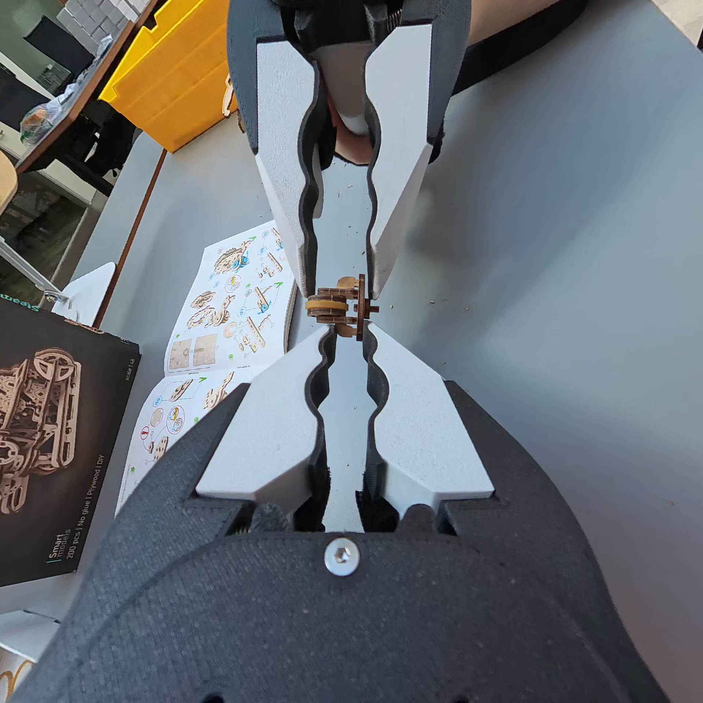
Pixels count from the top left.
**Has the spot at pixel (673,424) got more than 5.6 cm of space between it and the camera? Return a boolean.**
true

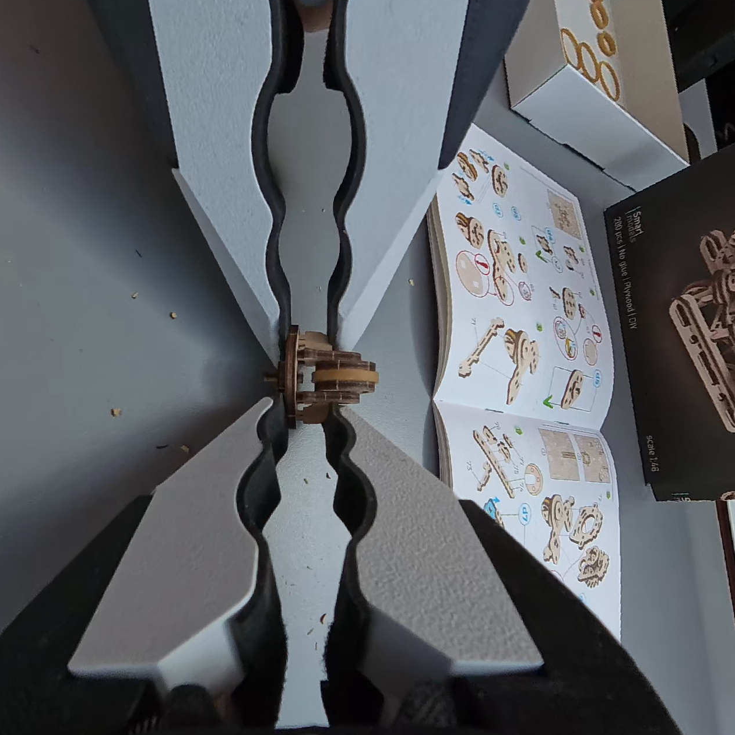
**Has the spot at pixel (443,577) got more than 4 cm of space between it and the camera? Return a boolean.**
true

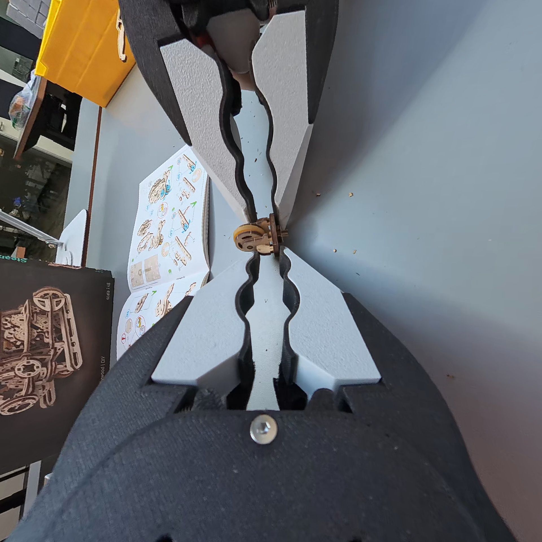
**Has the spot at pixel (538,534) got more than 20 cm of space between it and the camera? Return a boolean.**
false

